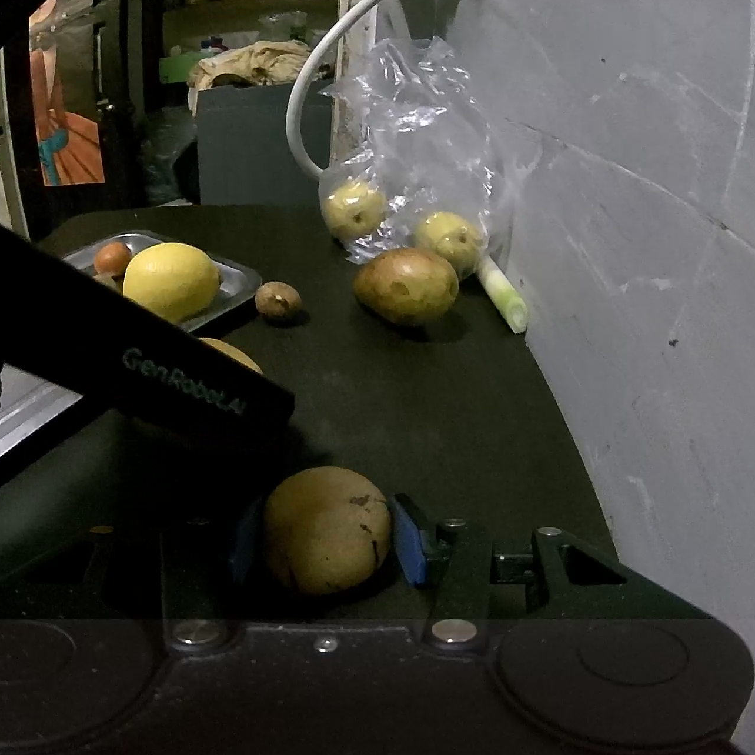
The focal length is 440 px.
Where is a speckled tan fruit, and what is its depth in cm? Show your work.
Location: (326, 520)
Opposite edges: (264, 530), (390, 530)
Apparent span = 390 - 264 = 126 px
True span ≈ 3.9 cm
Distance from the camera = focal length * true span / apparent span = 440 * 3.9 / 126 = 13.6 cm
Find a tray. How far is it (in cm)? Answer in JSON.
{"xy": [32, 400], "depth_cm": 22.3}
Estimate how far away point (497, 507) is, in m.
0.188
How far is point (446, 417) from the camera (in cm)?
23.1
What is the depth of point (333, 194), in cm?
37.2
